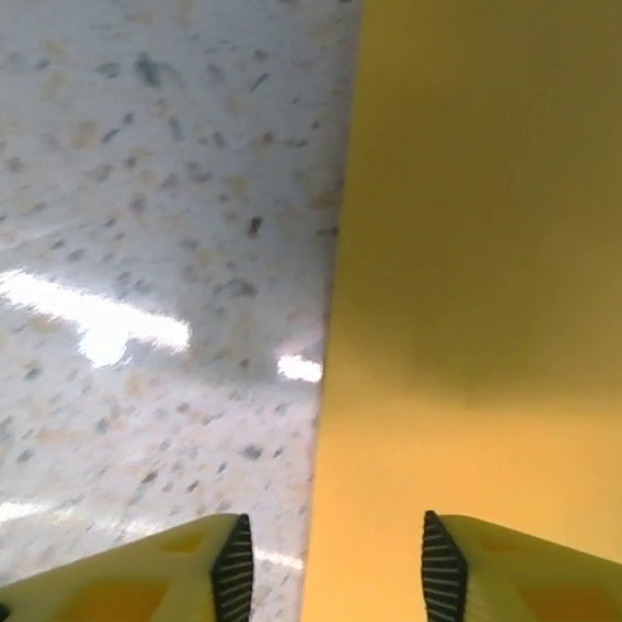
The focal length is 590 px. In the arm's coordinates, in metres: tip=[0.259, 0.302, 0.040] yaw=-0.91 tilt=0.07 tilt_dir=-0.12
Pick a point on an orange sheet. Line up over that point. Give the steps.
Orange sheet: at (571, 343)
Spot straight below the gripper: (329, 431)
Gap right in the image ≈ 0.048 m
Gap up in the image ≈ 0.019 m
Image right, in the arm's axes = (cos(yaw), sin(yaw)) = (cos(-0.91), sin(-0.91)) = (0.614, -0.790)
Image up, in the arm's axes = (-sin(yaw), cos(yaw)) = (0.790, 0.614)
Move = gap right * image right + gap up * image up = 0.048 * (0.614, -0.790) + 0.019 * (0.790, 0.614) = (0.044, -0.026) m
New position = tip + move = (0.259, 0.302) + (0.044, -0.026) = (0.303, 0.276) m
Length of the move = sqrt(0.044^2 + (-0.026)^2) = 0.051 m
Already lined up (within 0.02 m)? 0.051 >= 0.02, so no
